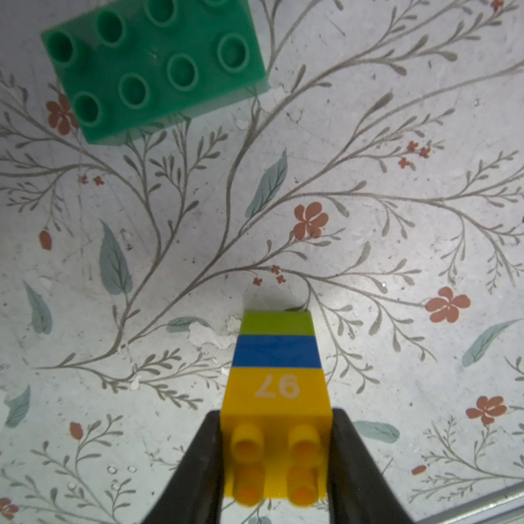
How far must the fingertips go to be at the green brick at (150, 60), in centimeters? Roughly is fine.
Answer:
11
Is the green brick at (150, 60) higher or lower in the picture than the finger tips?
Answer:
higher
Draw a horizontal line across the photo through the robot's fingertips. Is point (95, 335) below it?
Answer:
no
